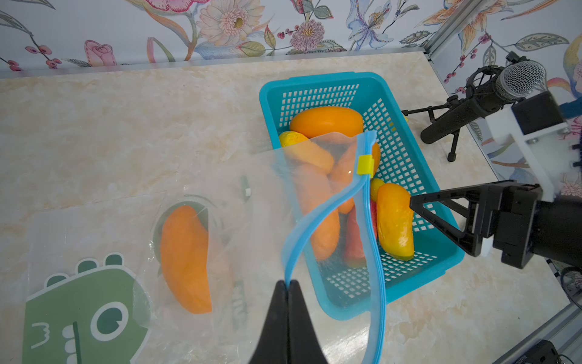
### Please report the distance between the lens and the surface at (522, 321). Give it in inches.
16.6 in, roughly.

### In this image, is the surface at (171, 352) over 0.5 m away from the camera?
nope

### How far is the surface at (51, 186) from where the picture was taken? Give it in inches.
The depth is 12.6 in.

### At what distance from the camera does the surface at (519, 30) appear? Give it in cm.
51.0 cm or so.

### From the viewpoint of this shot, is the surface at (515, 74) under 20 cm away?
nope

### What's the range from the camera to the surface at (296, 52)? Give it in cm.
It's roughly 54.0 cm from the lens.

